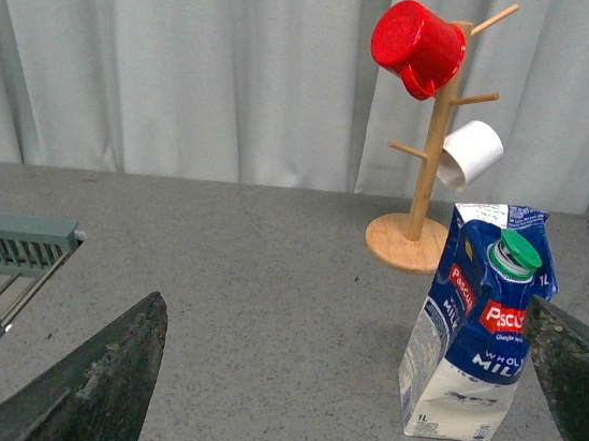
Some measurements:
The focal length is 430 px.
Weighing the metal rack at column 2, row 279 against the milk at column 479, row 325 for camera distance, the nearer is the milk.
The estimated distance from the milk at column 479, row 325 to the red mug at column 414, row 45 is 26.6 centimetres.
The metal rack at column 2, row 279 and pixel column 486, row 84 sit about 72.9 centimetres from each other.
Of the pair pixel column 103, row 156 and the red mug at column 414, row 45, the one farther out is pixel column 103, row 156.
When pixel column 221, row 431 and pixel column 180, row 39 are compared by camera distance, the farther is pixel column 180, row 39.
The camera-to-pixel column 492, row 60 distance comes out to 58.6 centimetres.
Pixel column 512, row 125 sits 64.4 centimetres from the camera.
